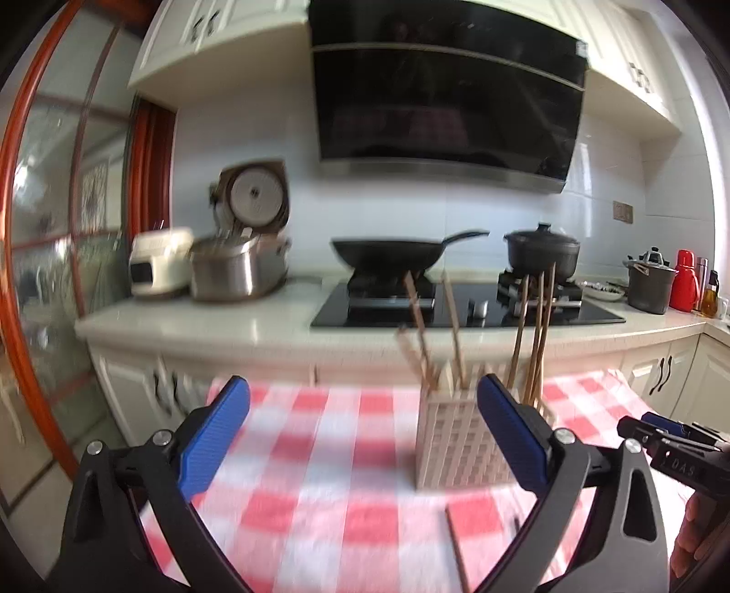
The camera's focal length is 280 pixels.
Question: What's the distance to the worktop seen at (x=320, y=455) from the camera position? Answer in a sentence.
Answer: It's about 339 millimeters away.

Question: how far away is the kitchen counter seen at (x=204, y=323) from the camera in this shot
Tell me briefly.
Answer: About 578 millimeters.

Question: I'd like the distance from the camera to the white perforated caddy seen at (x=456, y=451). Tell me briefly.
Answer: About 249 millimeters from the camera.

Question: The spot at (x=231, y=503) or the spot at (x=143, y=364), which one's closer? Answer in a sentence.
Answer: The spot at (x=231, y=503) is closer to the camera.

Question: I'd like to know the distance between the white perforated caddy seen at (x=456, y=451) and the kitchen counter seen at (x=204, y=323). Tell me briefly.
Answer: Close to 577 millimeters.

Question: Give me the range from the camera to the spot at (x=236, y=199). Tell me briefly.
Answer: Around 898 millimeters.

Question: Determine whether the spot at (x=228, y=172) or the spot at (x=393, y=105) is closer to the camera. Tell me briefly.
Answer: the spot at (x=393, y=105)

